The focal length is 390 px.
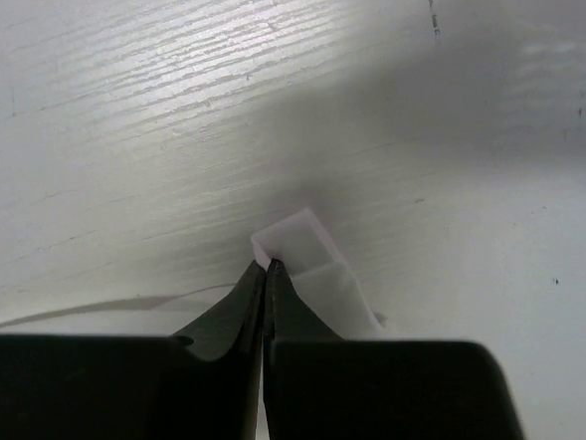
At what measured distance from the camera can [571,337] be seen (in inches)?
6.50

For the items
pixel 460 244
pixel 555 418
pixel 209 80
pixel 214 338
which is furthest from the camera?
pixel 555 418

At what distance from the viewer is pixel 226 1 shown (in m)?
0.123

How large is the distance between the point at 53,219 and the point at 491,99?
0.533ft

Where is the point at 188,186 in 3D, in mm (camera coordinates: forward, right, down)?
(140, -38, -12)

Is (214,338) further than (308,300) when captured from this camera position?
No

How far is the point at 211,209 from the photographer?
14.2 centimetres

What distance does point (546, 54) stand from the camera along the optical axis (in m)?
0.131

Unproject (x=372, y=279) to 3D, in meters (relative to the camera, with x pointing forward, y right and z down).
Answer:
(0.153, 0.031, 0.023)

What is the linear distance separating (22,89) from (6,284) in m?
0.075

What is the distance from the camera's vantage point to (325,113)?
13.4 centimetres

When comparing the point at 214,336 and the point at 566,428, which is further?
the point at 566,428

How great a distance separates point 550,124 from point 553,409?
0.422ft

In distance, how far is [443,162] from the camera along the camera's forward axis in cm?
14.1

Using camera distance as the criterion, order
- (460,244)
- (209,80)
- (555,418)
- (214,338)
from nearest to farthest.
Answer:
(214,338) < (209,80) < (460,244) < (555,418)

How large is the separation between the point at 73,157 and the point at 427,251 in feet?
0.441

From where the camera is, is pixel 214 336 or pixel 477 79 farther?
pixel 477 79

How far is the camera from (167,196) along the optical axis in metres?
0.140

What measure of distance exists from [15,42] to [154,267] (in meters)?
0.087

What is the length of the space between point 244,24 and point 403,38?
0.052 metres

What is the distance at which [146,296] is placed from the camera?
0.152 meters

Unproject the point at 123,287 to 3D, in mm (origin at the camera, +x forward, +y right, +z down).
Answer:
(150, -66, 26)

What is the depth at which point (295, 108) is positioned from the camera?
13.3 cm
